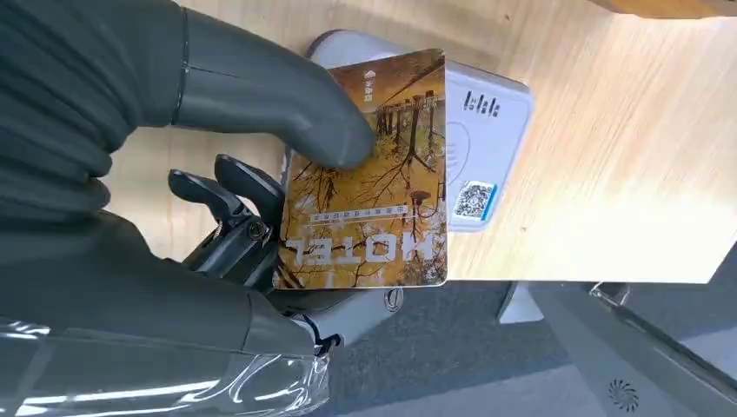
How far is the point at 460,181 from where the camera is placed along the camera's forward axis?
199mm

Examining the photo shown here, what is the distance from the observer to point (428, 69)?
0.124 meters

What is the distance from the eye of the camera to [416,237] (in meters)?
0.111

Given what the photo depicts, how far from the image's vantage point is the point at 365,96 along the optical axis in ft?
0.429

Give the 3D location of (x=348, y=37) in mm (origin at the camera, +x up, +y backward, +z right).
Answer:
(72, -156, -9)

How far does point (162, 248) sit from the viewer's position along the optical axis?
0.193 m

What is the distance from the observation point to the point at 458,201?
0.677 ft

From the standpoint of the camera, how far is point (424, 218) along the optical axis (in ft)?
0.365

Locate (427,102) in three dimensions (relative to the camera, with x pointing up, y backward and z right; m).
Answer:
(0.035, -0.121, 0.019)

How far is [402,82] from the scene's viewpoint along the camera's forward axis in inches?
4.97

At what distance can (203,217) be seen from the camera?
195mm

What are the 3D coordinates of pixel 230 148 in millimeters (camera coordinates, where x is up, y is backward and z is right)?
(31, -185, -68)
